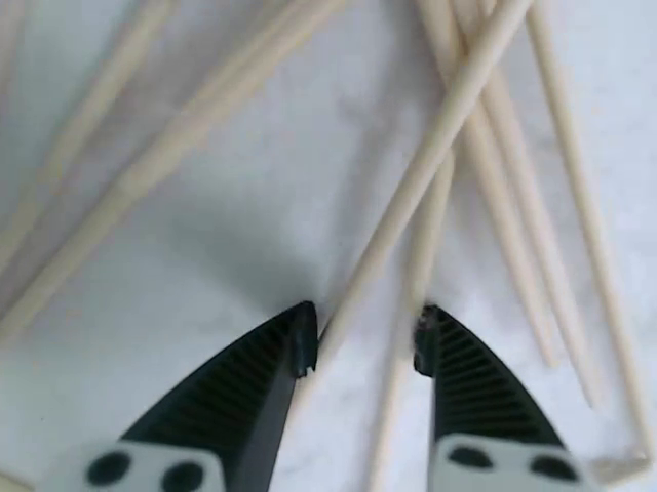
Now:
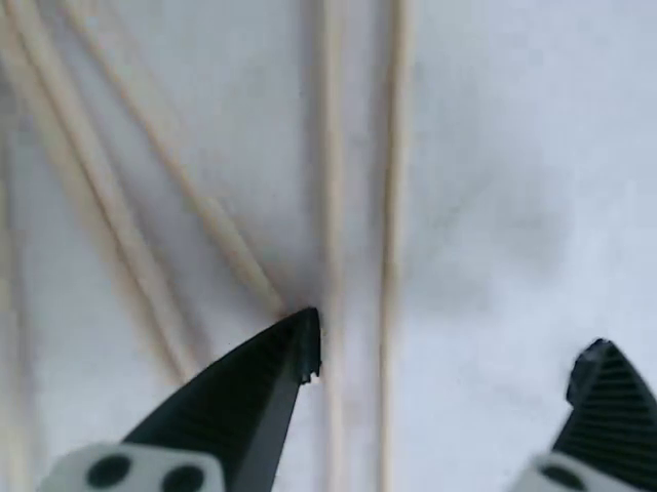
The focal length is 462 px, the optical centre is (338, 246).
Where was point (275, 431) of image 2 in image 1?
on the gripper
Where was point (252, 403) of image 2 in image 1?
on the gripper
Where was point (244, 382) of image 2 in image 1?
on the gripper
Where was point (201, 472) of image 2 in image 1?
on the gripper
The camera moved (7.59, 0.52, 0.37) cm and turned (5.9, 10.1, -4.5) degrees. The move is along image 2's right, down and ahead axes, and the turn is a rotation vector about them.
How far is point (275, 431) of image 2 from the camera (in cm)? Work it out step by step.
Same point in image 1: it moves with the camera, so can't triangulate
Depth ≈ 10.1 cm
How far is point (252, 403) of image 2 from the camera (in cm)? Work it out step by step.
Same point in image 1: it moves with the camera, so can't triangulate
Depth ≈ 9.4 cm
